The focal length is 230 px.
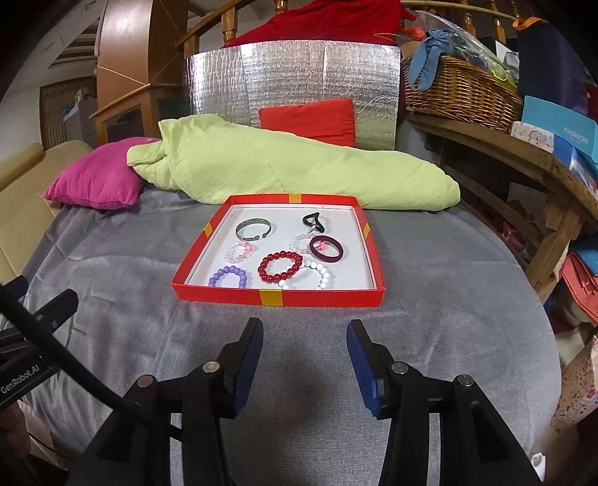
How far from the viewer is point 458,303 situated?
262 millimetres

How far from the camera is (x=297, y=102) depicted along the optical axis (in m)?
0.84

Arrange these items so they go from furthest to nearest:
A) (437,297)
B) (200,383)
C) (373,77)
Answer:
(373,77) > (437,297) > (200,383)

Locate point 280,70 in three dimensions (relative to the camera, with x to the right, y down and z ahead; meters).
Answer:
(-0.099, -0.846, 0.739)

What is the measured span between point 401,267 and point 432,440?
24.8 cm

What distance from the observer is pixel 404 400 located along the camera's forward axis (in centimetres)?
5.8

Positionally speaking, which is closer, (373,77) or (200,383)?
(200,383)

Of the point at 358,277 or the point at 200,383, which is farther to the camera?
the point at 358,277

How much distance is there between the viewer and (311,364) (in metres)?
0.21

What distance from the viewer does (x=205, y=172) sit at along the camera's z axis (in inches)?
18.14

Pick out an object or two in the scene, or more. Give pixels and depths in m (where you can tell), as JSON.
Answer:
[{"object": "black clip", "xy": [313, 221], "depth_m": 0.417}, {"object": "red tray", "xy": [279, 297], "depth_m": 0.258}, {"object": "dark red ring-shaped band", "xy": [327, 249]}, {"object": "silver bangle", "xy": [253, 229]}, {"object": "red bead bracelet", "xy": [280, 266]}]

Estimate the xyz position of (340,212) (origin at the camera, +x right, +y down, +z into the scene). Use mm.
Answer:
(76, -102, 449)

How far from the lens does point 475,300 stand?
265 mm

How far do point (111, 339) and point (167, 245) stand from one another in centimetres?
21.7

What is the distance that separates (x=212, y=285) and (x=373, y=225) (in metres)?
0.30

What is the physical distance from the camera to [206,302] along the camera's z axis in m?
0.27

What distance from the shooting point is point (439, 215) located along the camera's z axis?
0.46 meters

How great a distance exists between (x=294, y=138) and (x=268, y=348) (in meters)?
0.48
